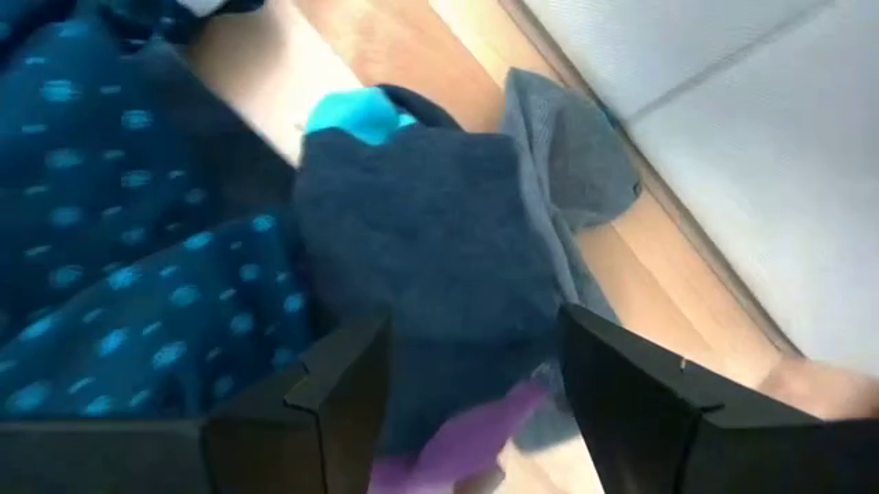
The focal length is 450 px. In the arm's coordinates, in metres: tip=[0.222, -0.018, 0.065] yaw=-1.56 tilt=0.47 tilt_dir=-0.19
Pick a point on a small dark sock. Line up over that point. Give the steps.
Small dark sock: at (427, 247)
Where the gripper would land: (462, 316)
Offset right in the picture: about -0.011 m
Offset up in the picture: about 0.021 m
Picture right, in the arm's axes = (cos(yaw), sin(yaw)) = (cos(-1.56), sin(-1.56)) = (0.011, -1.000)
Picture up, in the arm's axes = (-sin(yaw), cos(yaw)) = (1.000, 0.011)
Move = offset right * picture right + offset up * picture up = -0.011 * (0.011, -1.000) + 0.021 * (1.000, 0.011) = (0.021, 0.011) m
Target = tip + move = (0.222, -0.018) + (0.021, 0.011) = (0.243, -0.007) m
Length of the move = sqrt(0.021^2 + 0.011^2) = 0.024 m
Already lined up (within 0.02 m)? 0.024 >= 0.02, so no
